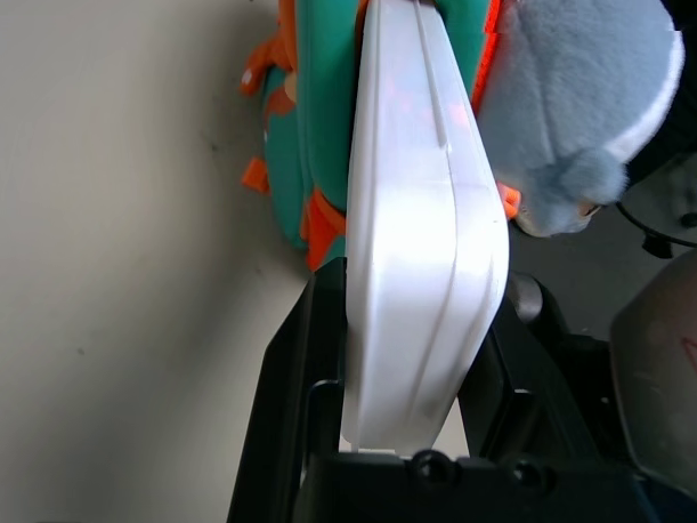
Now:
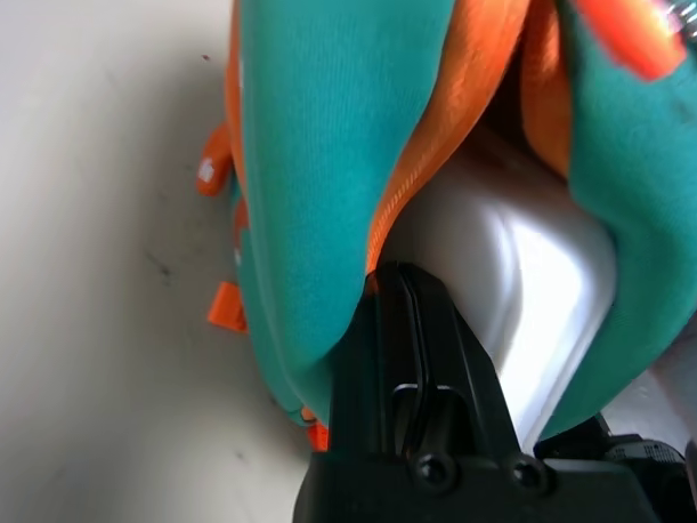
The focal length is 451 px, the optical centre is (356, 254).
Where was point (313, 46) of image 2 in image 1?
out of view
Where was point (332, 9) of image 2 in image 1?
out of view
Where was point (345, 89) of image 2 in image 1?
out of view
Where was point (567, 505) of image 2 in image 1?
on the gripper
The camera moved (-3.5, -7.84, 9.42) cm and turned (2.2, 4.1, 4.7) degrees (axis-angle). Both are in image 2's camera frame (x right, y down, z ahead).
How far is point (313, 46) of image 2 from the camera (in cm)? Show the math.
In image 1: out of view, so can't triangulate
Depth by eye ≈ 8.3 cm
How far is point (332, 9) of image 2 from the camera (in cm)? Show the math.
In image 1: out of view, so can't triangulate
Depth by eye ≈ 8.2 cm
